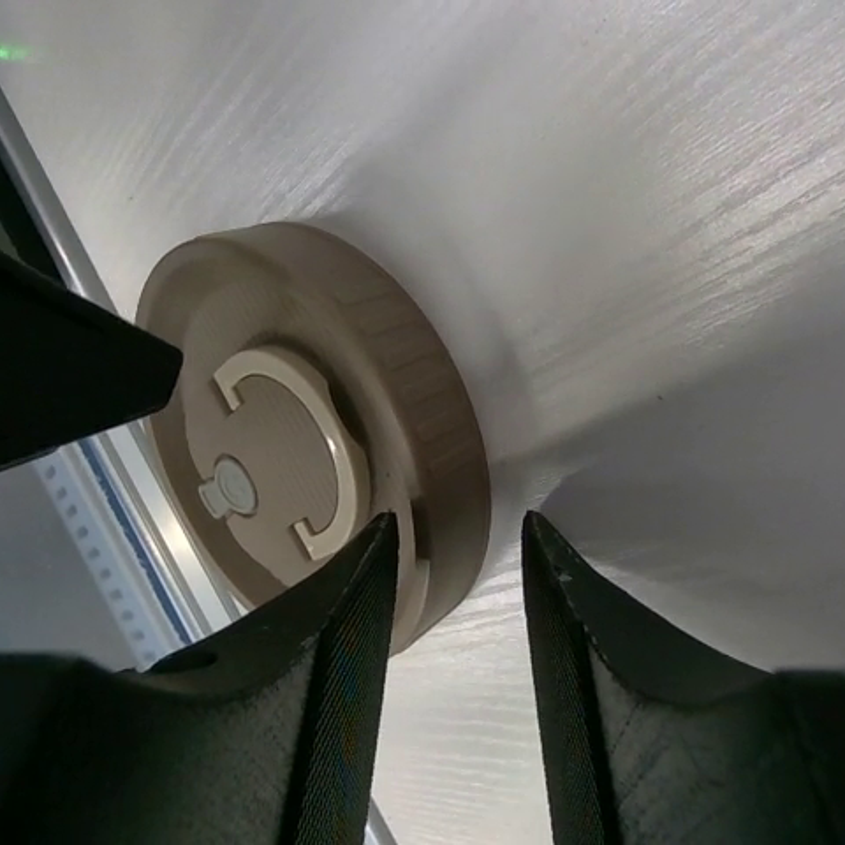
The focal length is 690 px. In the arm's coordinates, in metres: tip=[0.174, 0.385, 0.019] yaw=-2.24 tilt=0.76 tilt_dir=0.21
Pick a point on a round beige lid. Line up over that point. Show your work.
Round beige lid: at (321, 414)
Spot straight below the gripper: (457, 521)
Offset right in the picture: about -0.033 m
Offset up in the picture: about 0.020 m
Picture right, in the arm's axes = (cos(yaw), sin(yaw)) = (cos(-2.24), sin(-2.24)) = (-0.620, -0.784)
Picture up, in the arm's axes = (-sin(yaw), cos(yaw)) = (0.784, -0.620)
Move = offset right * picture right + offset up * picture up = -0.033 * (-0.620, -0.784) + 0.020 * (0.784, -0.620) = (0.036, 0.013) m
Goal = tip + move = (0.174, 0.385) + (0.036, 0.013) = (0.210, 0.398) m
Length of the move = sqrt(0.036^2 + 0.013^2) = 0.038 m
Already lined up (within 0.02 m)? 0.038 >= 0.02, so no
